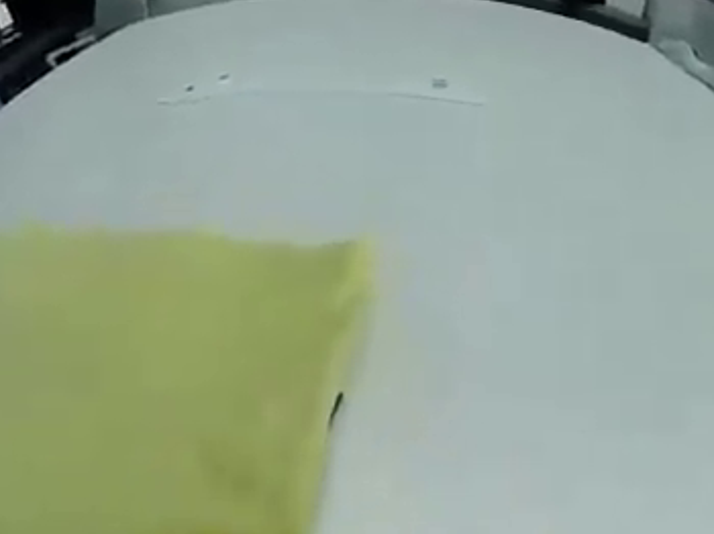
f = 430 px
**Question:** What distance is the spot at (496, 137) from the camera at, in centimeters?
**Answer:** 27.6

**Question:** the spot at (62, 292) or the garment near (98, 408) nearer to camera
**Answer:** garment near (98, 408)

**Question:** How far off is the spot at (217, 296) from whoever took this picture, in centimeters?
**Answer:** 17.0

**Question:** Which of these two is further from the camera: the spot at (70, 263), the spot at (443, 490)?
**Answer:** spot at (70, 263)

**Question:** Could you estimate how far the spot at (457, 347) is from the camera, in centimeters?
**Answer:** 15.8

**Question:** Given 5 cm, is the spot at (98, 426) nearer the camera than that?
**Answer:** No.

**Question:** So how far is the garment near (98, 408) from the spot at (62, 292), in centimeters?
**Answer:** 8.0

